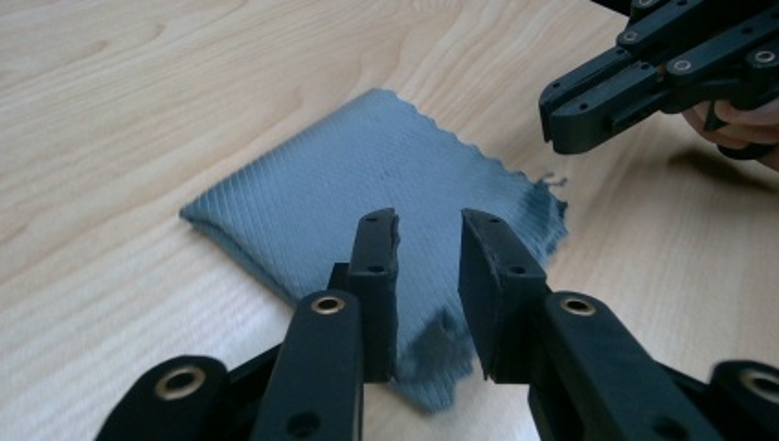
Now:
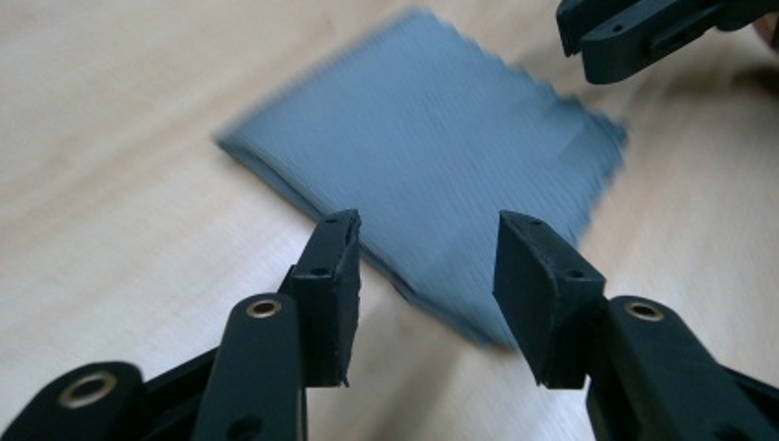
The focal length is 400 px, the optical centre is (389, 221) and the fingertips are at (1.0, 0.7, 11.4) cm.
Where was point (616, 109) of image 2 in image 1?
[559, 186]
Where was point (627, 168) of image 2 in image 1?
[568, 241]
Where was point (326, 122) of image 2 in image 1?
[288, 194]
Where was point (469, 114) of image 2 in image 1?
[424, 190]
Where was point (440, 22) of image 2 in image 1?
[400, 102]
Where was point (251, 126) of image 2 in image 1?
[215, 198]
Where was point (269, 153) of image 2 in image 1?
[232, 226]
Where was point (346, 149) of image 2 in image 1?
[306, 222]
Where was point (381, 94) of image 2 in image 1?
[341, 168]
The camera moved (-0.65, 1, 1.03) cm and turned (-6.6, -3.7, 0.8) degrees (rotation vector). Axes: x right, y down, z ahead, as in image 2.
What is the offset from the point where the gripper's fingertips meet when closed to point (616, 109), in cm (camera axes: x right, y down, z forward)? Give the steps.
Same point in image 1: (559, 186)
Lens distortion: small
With the camera's turn undone = (559, 186) rotated by (6.6, 3.7, -0.8) degrees = (593, 134)
Parallax in y = 134 - 109 = 25 px
Pixels from centre = 134 - 221 = -87 px
Depth = (focal length * move down - pixels from centre * move ahead) / parallax = (400 * 1 - (-87) * 1.03) / 25 = (400 - (-89.61)) / 25 = 489.61 / 25 = 19.6 cm
Right of the camera = (x - centre x) * depth / focal length = (616 - 389) * 19.6 / 400 = 11.1 cm
Down from the camera = (y - centre y) * depth / focal length = (109 - 221) * 19.6 / 400 = -5.5 cm
Offset = (right, down, depth) - fingertips = (11.1, -5.5, 19.6) - (1.0, 0.7, 11.4) = (10.1, -6.2, 8.2) cm
Between the fingers? no
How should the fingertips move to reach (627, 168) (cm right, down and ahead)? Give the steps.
Same point in image 1: (568, 241)
Lens distortion: small
With the camera's turn undone = (568, 241) rotated by (6.6, 3.7, -0.8) degrees = (600, 192)
Parallax in x = 600 - 627 = -27 px
Pixels from centre = 600 - 389 = 211 px
Depth = (focal length * move right - pixels from centre * move ahead) / parallax = (400 * (-0.65) - 211 * 1.03) / (-27) = (-260 - 217.33) / (-27) = -477.33 / (-27) = 17.7 cm
Right of the camera = (x - centre x) * depth / focal length = (627 - 389) * 17.7 / 400 = 10.5 cm
Down from the camera = (y - centre y) * depth / focal length = (168 - 221) * 17.7 / 400 = -2.3 cm
Offset = (right, down, depth) - fingertips = (10.5, -2.3, 17.7) - (1.0, 0.7, 11.4) = (9.5, -3.0, 6.3) cm
Between the fingers? no
